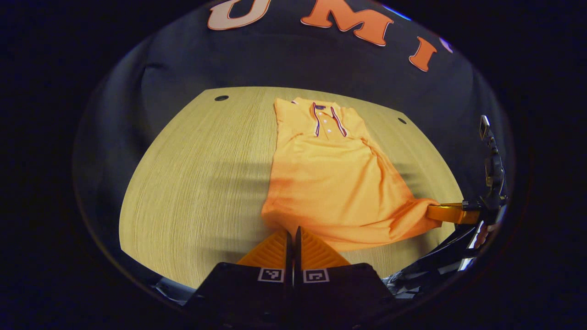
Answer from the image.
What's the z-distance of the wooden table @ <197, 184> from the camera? approximately 22.2 cm
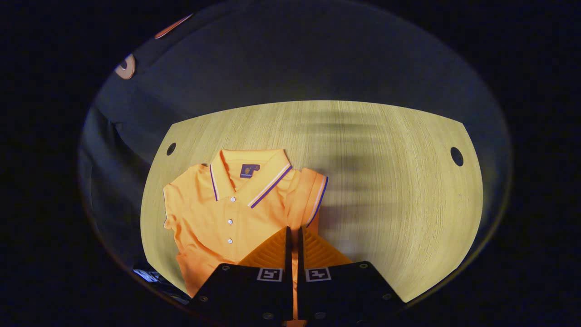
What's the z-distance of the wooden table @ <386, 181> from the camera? approximately 19.7 cm
